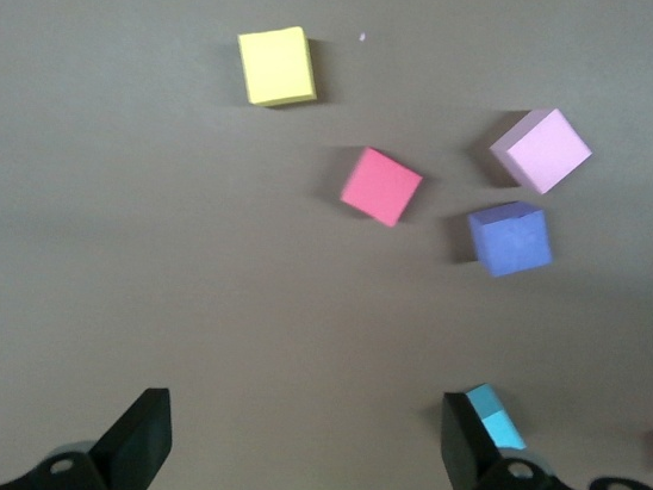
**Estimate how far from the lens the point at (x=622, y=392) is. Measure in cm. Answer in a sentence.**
Relative to the camera, the point at (x=622, y=392) sits at a depth of 57.5cm.

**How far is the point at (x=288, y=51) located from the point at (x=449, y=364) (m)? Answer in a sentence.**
The actual distance between the point at (x=288, y=51) and the point at (x=449, y=364) is close to 0.409m.

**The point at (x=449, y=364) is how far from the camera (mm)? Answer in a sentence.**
Relative to the camera, the point at (x=449, y=364) sits at a depth of 578mm.

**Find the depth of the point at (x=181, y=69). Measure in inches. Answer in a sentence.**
From where the picture was taken, the point at (x=181, y=69) is about 19.9in away.

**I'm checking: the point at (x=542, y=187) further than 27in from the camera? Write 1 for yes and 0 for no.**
0

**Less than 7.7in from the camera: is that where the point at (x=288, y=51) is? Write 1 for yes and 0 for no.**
0

